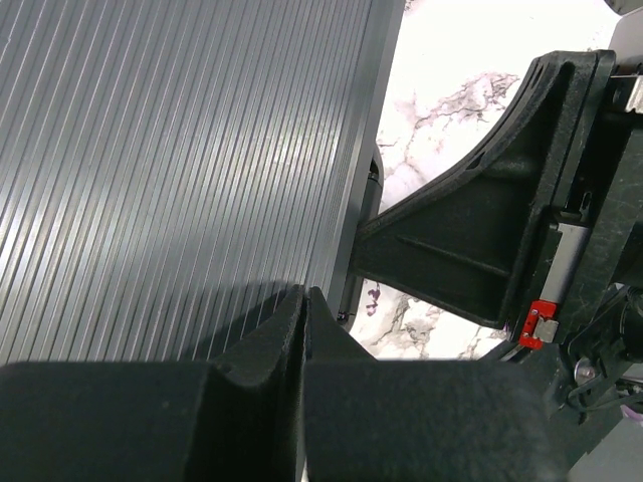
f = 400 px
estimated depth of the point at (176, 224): 13 cm
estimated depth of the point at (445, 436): 3 cm
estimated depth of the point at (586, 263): 13 cm
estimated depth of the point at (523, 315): 14 cm
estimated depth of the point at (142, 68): 13 cm
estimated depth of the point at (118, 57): 13 cm
